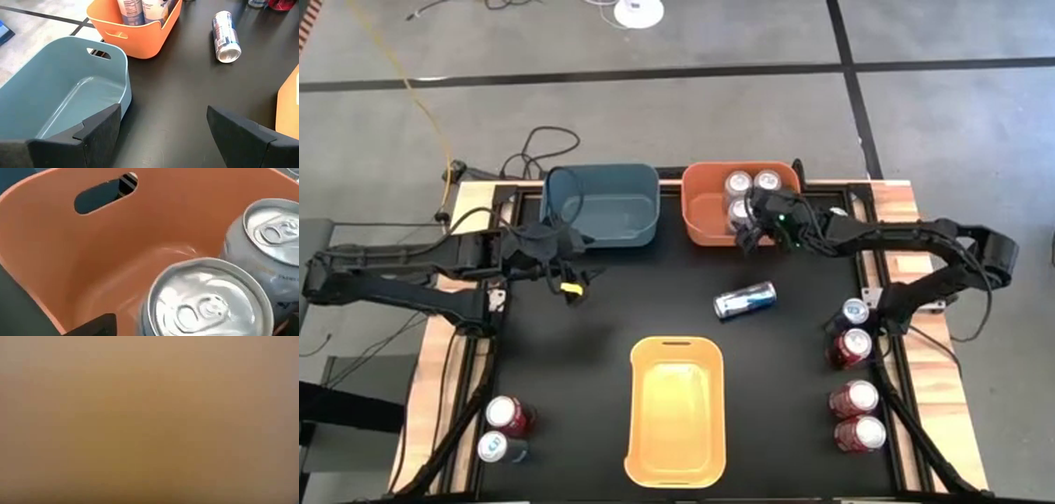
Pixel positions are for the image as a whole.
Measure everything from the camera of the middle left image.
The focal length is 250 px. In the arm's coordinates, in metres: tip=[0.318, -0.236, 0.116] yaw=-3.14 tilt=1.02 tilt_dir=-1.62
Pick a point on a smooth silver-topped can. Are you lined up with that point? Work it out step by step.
Smooth silver-topped can: at (206, 324)
Where the gripper would land, going straight down: (202, 325)
Gap right in the picture ≈ 0.000 m
Gap up in the picture ≈ -0.004 m
Picture right, in the arm's axes = (cos(yaw), sin(yaw)) = (cos(-3.14), sin(-3.14)) = (-1.000, -0.002)
Picture up, in the arm's axes = (-sin(yaw), cos(yaw)) = (0.002, -1.000)
Move = gap right × picture right + gap up × picture up = 0.000 × (-1.000, -0.002) + (-0.004) × (0.002, -1.000) = (0.000, 0.004) m
New position = tip + move = (0.318, -0.236) + (0.000, 0.004) = (0.318, -0.232) m
Distance to move = √(0.000² + 0.004²) = 0.004 m
Lined up (within 0.02 m)? 0.004 < 0.02, so yes
